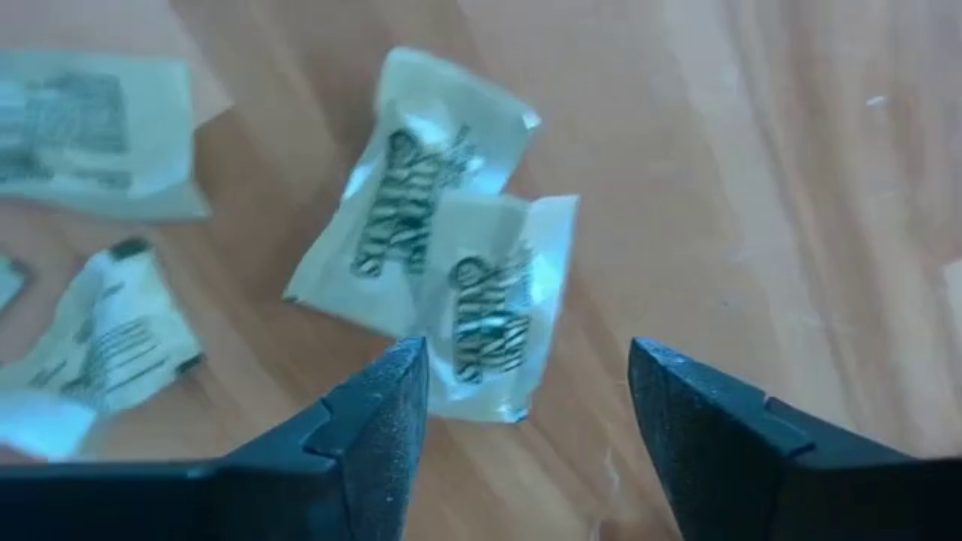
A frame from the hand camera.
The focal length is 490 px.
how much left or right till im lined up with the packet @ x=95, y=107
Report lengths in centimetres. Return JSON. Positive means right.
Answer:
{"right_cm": -9.2}
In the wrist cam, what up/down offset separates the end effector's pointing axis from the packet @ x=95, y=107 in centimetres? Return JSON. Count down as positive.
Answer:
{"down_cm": -5.3}
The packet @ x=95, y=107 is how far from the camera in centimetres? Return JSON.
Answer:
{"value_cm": 10.0}
